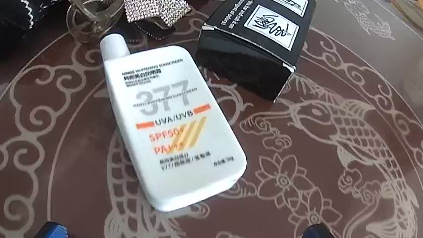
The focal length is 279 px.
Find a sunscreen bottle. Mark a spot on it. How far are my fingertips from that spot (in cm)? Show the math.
Where the fingertips would meet: at (185, 221), depth ≈ 12.9 cm
Sunscreen bottle: at (172, 123), depth ≈ 13.1 cm
Forward = object depth − fingertip depth = 13.1 − 12.9 = 0.2 cm
Right of the fingertips ≈ -0.6 cm
Down from the fingertips ≈ -4.7 cm
Straight-line distance = √(forward² + right² + down²) = √(0.2² + (-0.6)² + (-4.7)²) = 4.7 cm
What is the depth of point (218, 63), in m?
0.164
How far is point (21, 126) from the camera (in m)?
0.139
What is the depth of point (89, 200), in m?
0.127
